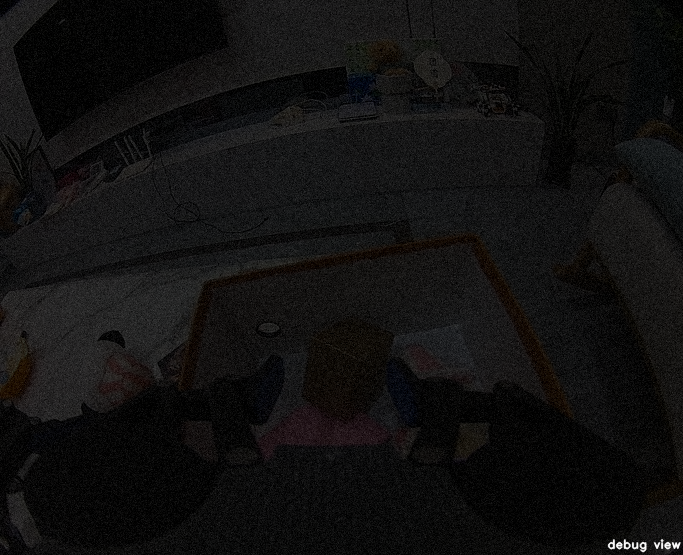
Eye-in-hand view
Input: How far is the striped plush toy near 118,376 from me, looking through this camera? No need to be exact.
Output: 24 centimeters.
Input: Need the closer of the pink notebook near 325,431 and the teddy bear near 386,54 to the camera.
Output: The pink notebook.
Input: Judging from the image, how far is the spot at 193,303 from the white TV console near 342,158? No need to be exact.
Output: 89 centimeters.
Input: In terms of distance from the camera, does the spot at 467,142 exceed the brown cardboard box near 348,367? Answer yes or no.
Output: Yes.
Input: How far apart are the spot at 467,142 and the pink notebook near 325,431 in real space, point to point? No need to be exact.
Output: 113 centimeters.
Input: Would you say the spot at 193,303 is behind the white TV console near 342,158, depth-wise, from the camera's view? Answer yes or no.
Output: No.
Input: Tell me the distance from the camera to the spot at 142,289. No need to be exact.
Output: 42 centimeters.
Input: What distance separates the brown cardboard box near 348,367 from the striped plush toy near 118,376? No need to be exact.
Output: 22 centimeters.
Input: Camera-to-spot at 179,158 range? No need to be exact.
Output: 110 centimeters.
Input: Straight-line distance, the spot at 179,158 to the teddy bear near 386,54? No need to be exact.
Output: 90 centimeters.
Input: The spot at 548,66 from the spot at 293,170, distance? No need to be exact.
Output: 116 centimeters.
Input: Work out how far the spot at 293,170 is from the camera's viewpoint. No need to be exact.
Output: 113 centimeters.
